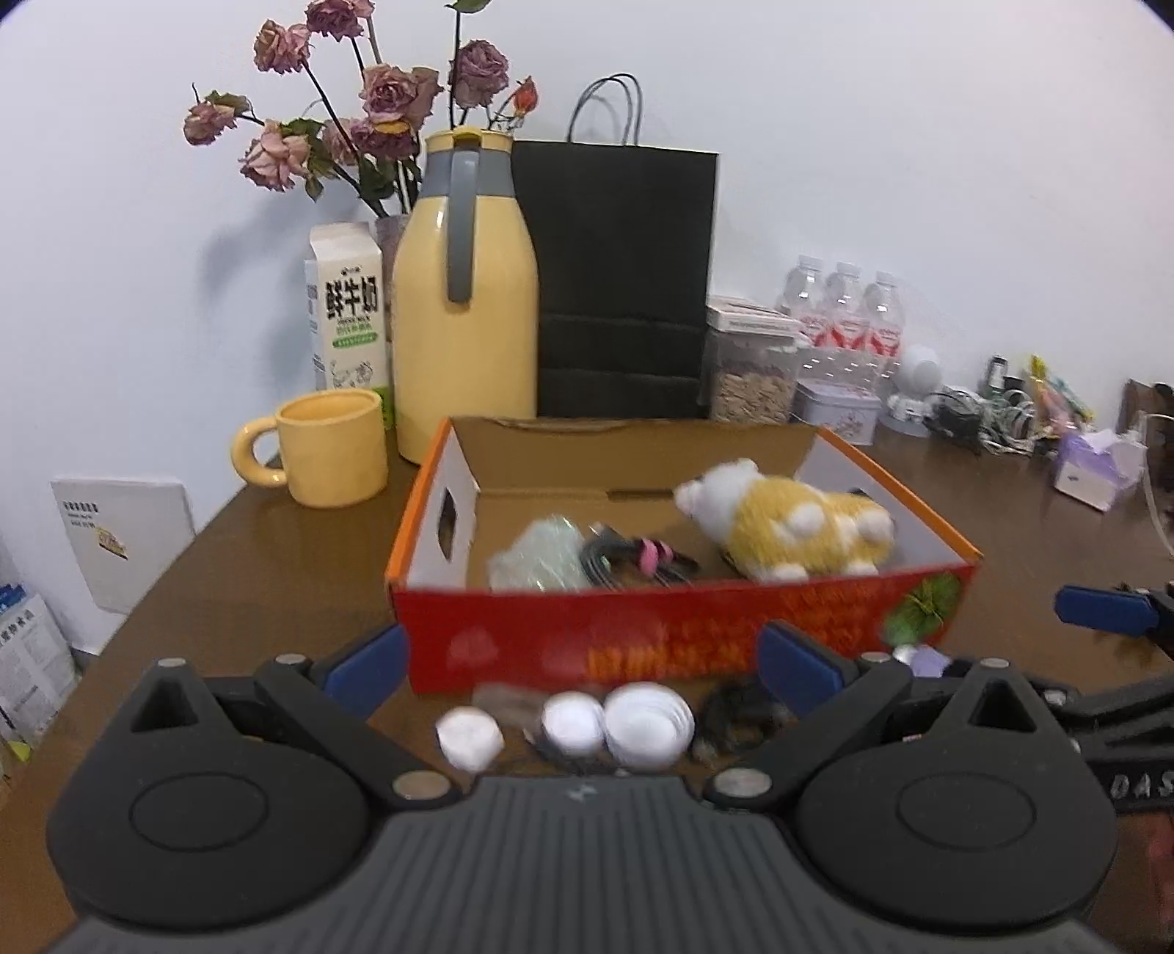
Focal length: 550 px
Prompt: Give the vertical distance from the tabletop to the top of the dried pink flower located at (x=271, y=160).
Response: 0.333 meters

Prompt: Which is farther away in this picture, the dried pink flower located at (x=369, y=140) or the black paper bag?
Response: The black paper bag

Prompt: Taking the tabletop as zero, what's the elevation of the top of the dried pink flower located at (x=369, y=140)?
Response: 0.330 meters

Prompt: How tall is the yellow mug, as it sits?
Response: 0.077 meters

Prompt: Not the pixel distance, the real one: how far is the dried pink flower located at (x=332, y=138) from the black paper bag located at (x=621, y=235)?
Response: 0.348 meters

